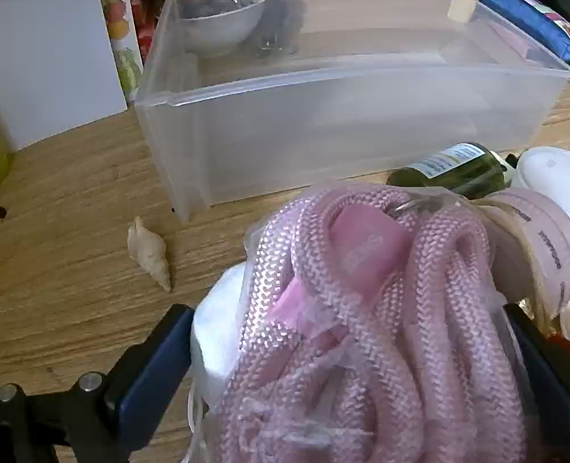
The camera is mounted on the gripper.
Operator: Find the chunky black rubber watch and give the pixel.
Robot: not in this picture
Operator: Estimate the distance between the camera and the shell. Measure in inches. Just the number.
Robot: 6
